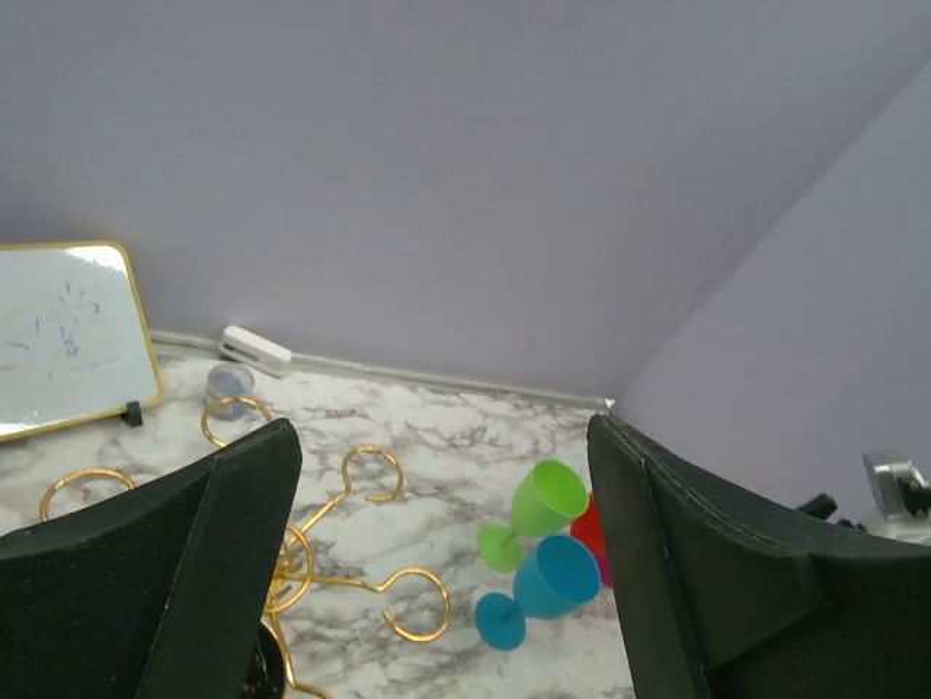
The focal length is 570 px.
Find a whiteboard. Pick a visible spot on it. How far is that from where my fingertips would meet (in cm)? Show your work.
Where the fingertips would meet: at (443, 428), depth ≈ 14.9 cm
Whiteboard: at (76, 345), depth ≈ 65.9 cm
Ahead = object depth - fingertip depth = 65.9 - 14.9 = 51.0 cm
Right of the fingertips ≈ -45.4 cm
Down from the fingertips ≈ -3.2 cm
Distance = √(ahead² + right² + down²) = √(51.0² + (-45.4)² + (-3.2)²) = 68.4 cm
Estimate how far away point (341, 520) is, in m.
0.738
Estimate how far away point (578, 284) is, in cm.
94.1
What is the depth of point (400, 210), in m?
0.764
